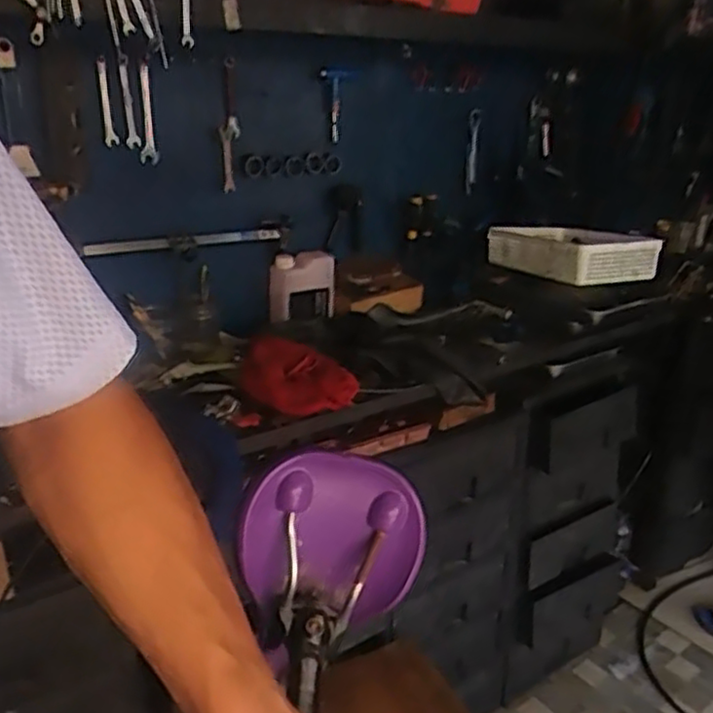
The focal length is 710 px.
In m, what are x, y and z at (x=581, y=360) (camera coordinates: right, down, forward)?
(0.496, 0.010, 1.562)

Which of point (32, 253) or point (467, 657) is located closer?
point (32, 253)

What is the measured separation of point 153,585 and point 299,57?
3.641ft

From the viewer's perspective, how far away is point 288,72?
126.9 centimetres

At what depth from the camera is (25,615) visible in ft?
3.042

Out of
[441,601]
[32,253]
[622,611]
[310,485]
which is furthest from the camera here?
[622,611]

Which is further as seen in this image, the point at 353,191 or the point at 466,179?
the point at 466,179

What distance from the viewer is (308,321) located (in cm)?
143.4

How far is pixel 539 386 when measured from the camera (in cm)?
148.5

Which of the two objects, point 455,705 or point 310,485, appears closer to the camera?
point 310,485

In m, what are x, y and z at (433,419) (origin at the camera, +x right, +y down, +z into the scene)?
(0.143, 0.116, 1.304)

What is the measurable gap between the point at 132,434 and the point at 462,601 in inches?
48.81

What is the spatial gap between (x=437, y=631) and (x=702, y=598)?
1.015 m

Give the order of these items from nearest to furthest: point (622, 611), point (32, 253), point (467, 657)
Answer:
point (32, 253)
point (467, 657)
point (622, 611)

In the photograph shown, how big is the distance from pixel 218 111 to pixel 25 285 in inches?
41.16

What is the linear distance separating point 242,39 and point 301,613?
39.68 inches

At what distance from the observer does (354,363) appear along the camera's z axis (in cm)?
132.5

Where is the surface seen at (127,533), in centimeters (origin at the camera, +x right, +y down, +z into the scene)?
(-12.0, 9.3, 37.1)

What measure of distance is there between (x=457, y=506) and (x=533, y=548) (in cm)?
27.0

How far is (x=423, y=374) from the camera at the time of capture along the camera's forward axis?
4.139 ft

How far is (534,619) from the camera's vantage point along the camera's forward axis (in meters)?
1.643

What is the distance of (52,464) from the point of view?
1.239 ft

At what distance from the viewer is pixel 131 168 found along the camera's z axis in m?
1.215
